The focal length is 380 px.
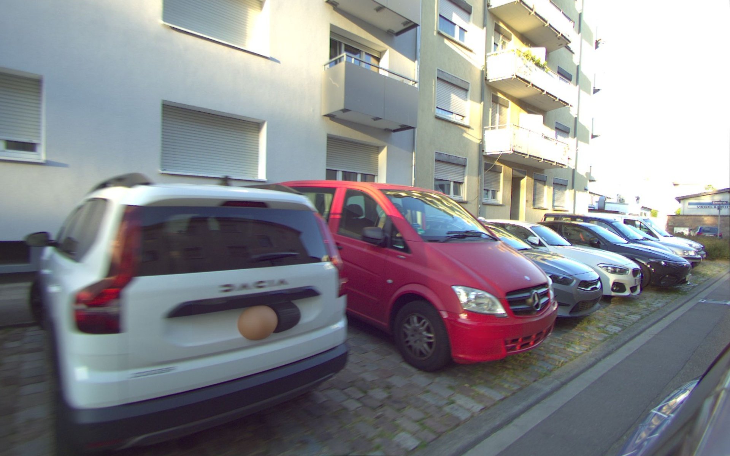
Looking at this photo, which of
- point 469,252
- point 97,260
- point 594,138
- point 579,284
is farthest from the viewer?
point 594,138

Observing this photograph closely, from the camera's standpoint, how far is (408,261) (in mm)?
3893

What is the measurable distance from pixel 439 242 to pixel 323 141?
6636mm

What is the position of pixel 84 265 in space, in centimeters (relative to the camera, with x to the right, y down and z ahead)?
(-228, 33, 313)

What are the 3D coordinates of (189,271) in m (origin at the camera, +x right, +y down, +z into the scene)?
(-1.52, 0.41, 3.37)

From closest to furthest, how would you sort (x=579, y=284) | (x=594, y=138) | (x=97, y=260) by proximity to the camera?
(x=97, y=260) < (x=579, y=284) < (x=594, y=138)

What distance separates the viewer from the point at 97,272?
2999mm

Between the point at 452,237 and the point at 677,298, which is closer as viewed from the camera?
the point at 452,237

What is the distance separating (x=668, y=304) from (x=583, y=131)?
57.4 feet

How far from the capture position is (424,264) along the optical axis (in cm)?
376

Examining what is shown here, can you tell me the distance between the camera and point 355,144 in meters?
11.0

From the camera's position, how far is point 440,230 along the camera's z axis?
4097 mm

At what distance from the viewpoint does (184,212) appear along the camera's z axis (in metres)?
2.02

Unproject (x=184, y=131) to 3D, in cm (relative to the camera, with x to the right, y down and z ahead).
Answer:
(-370, -187, 794)

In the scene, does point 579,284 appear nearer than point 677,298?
Yes

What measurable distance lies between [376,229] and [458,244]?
87 cm

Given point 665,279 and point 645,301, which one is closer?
point 645,301

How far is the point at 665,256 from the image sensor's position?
335 inches

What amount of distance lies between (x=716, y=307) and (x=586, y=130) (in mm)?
17691

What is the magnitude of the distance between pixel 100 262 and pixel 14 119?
5103mm

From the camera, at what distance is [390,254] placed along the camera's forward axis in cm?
408

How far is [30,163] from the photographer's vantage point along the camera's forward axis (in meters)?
6.10

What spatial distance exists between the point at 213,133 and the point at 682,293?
35.5 ft
